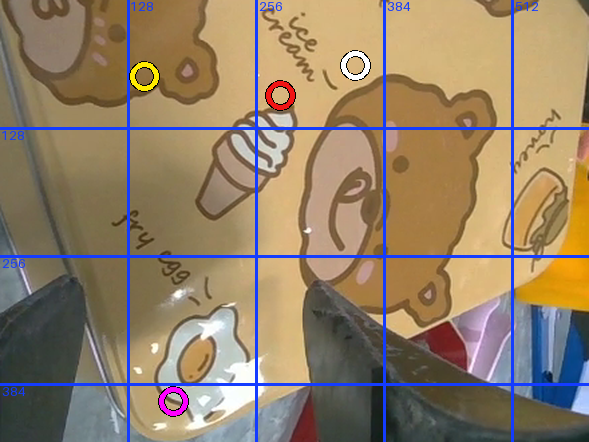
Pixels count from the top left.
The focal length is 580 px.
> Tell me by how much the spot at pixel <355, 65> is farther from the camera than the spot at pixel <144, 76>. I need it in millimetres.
32 millimeters
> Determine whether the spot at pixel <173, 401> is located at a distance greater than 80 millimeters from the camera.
yep
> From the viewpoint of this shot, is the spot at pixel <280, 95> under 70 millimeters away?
nope
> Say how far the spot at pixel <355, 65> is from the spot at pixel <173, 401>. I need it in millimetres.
107 millimeters
